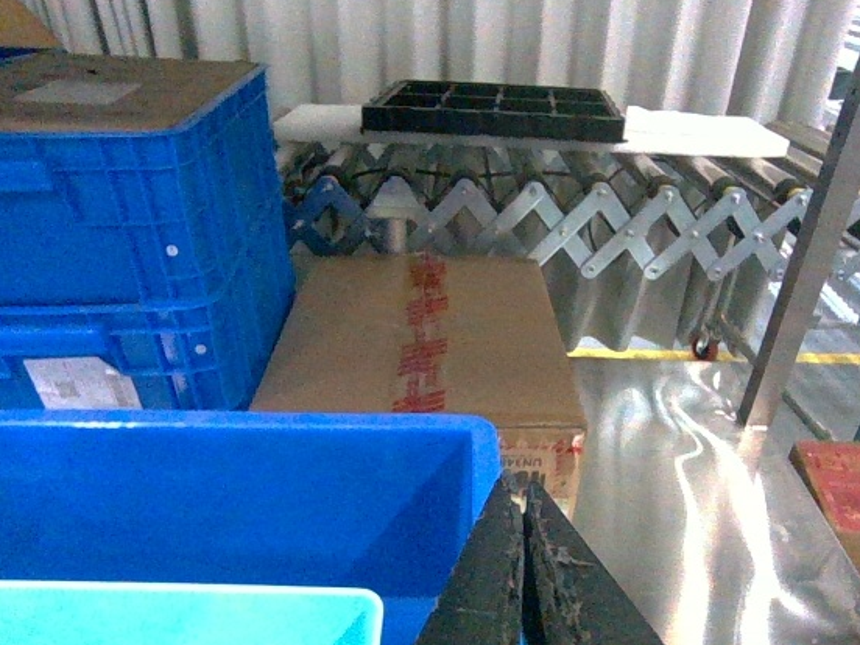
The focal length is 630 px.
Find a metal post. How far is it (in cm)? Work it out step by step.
Position in the image: (821, 204)
Edge pixels: (810, 201), (848, 215)
Span in the image = √((848 - 810)² + (215 - 201)²) = 40 px
Actual span ≈ 4.8 cm
Distance from the camera = focal length × actual span / span in the image = 630 × 4.8 / 40 = 75.6 cm
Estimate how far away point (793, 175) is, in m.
1.101
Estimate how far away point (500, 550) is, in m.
0.079
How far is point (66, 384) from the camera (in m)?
0.633
